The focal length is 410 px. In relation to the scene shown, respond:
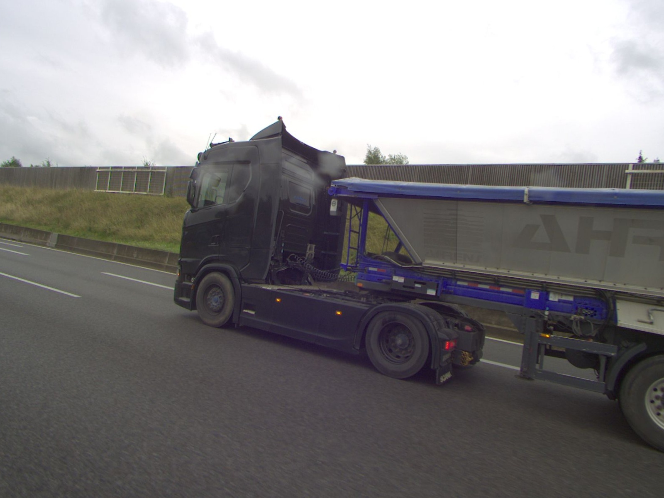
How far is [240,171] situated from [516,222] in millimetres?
4957

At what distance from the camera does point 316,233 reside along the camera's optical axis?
7.54m

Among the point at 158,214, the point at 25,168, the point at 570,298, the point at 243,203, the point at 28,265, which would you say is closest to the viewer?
the point at 570,298

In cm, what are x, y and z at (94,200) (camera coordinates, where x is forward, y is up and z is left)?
(3594, 408, 2091)

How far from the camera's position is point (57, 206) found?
36.1 metres

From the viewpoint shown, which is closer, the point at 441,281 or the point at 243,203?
the point at 441,281

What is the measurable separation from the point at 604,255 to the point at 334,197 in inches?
184

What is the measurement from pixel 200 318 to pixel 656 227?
774cm

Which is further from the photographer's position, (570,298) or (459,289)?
(459,289)

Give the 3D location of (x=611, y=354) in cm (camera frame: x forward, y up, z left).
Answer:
(462, -115, -316)

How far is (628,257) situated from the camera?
4943 millimetres

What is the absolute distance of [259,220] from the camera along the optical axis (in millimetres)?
7297

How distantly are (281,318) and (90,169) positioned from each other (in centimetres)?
4205

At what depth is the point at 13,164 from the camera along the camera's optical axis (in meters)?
54.9

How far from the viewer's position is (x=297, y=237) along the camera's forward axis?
695cm

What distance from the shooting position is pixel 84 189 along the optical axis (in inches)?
1626

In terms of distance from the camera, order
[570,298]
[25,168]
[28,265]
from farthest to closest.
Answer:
[25,168], [28,265], [570,298]

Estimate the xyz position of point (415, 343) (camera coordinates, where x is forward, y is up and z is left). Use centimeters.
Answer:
(583, -130, -119)

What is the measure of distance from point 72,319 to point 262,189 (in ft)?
12.5

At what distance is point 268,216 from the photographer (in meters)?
7.21

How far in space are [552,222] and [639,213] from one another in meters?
0.89

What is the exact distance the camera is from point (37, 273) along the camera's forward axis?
12.1 m

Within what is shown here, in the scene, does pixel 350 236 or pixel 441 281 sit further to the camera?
pixel 350 236
